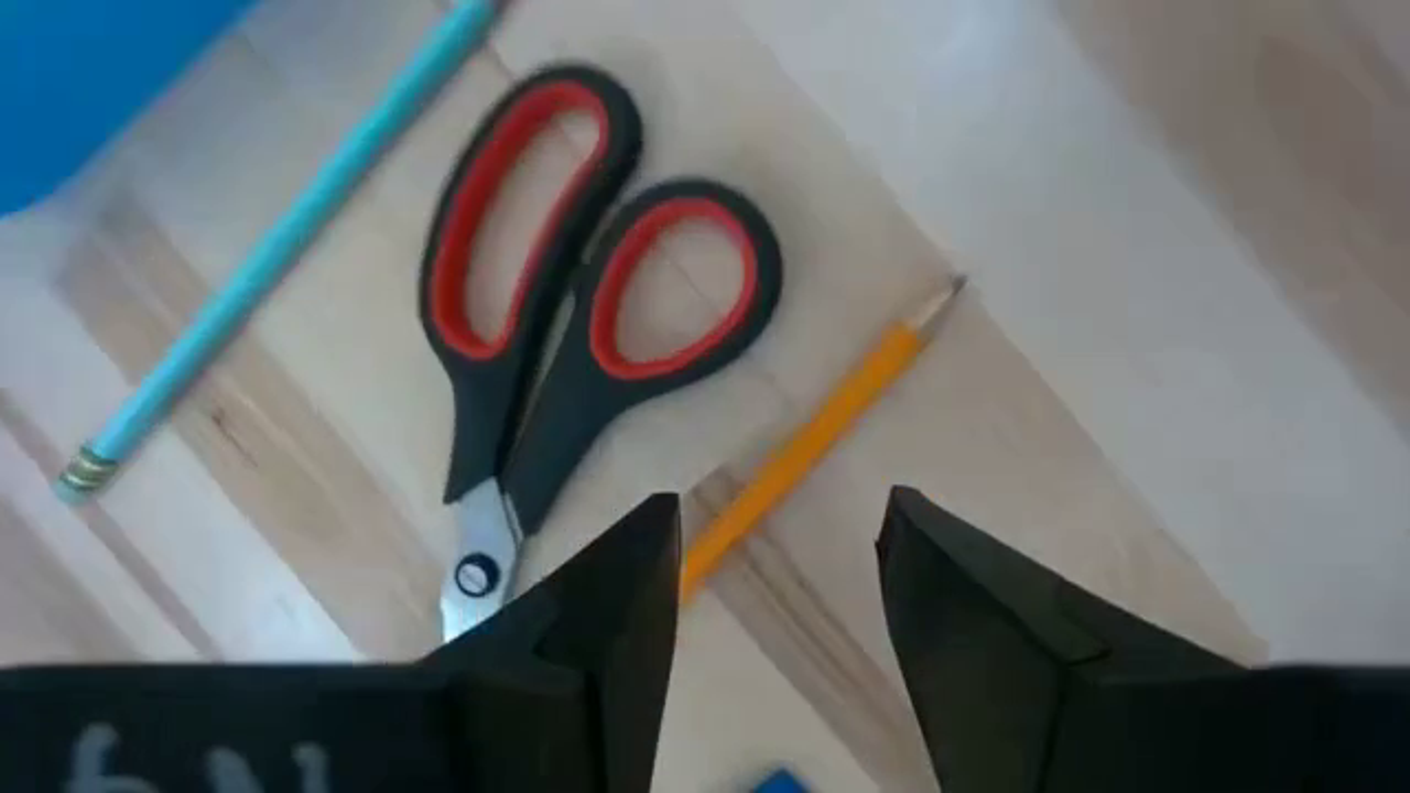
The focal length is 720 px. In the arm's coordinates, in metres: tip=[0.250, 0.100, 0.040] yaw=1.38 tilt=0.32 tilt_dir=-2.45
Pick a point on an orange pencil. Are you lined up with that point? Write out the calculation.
Orange pencil: pixel (816, 435)
Where the gripper would land: (812, 454)
Error right in the picture ~ 0.001 m
Error up in the picture ~ 0.004 m
Picture right, in the arm's axes = (cos(yaw), sin(yaw)) = (cos(1.38), sin(1.38)) = (0.190, 0.982)
Picture up, in the arm's axes = (-sin(yaw), cos(yaw)) = (-0.982, 0.190)
Move = error right * picture right + error up * picture up = 0.001 * (0.190, 0.982) + 0.004 * (-0.982, 0.190) = (-0.004, 0.002) m
New position = tip + move = (0.250, 0.100) + (-0.004, 0.002) = (0.246, 0.102) m
Distance to move = sqrt((-0.004)**2 + 0.002**2) = 0.004 m
Lined up (within 0.02 m)? 0.004 < 0.02, so yes
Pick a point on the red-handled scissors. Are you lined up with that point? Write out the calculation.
Red-handled scissors: pixel (573, 287)
Where the gripper would land: (812, 454)
Error right in the picture ~ -0.052 m
Error up in the picture ~ 0.035 m
Picture right, in the arm's axes = (cos(yaw), sin(yaw)) = (cos(1.38), sin(1.38)) = (0.190, 0.982)
Picture up, in the arm's axes = (-sin(yaw), cos(yaw)) = (-0.982, 0.190)
Move = error right * picture right + error up * picture up = -0.052 * (0.190, 0.982) + 0.035 * (-0.982, 0.190) = (-0.044, -0.044) m
New position = tip + move = (0.250, 0.100) + (-0.044, -0.044) = (0.206, 0.056) m
Distance to move = sqrt((-0.044)**2 + (-0.044)**2) = 0.062 m
Lined up (within 0.02 m)? 0.062 >= 0.02, so no
